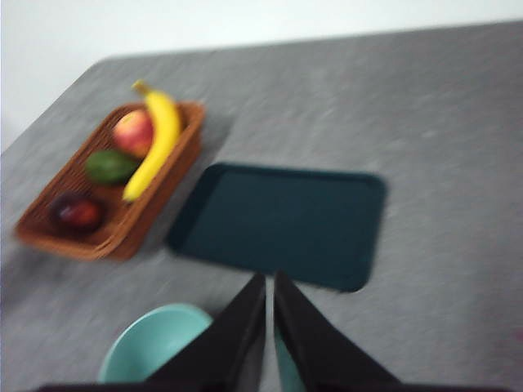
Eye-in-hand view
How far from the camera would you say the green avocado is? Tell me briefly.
Maybe 55cm.
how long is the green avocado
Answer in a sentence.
I make the green avocado about 7cm.
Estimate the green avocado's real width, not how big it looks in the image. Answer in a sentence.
It's about 5cm across.
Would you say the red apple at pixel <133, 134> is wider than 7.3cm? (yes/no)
no
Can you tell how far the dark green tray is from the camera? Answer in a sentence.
That's 44cm.
